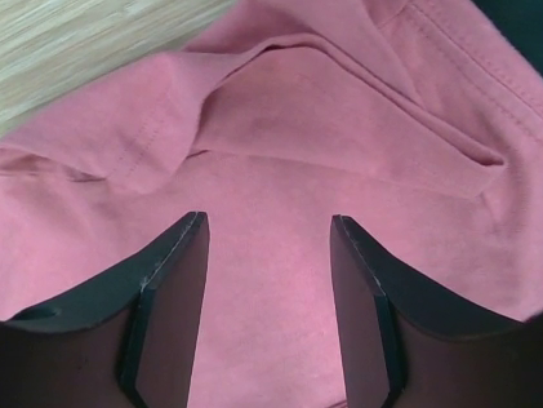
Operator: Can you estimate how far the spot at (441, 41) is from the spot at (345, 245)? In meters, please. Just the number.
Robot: 0.081
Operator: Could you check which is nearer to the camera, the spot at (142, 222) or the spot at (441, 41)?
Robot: spot at (441, 41)
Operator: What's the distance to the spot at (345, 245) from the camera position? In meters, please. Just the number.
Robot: 0.120
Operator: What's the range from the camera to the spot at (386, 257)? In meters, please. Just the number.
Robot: 0.108
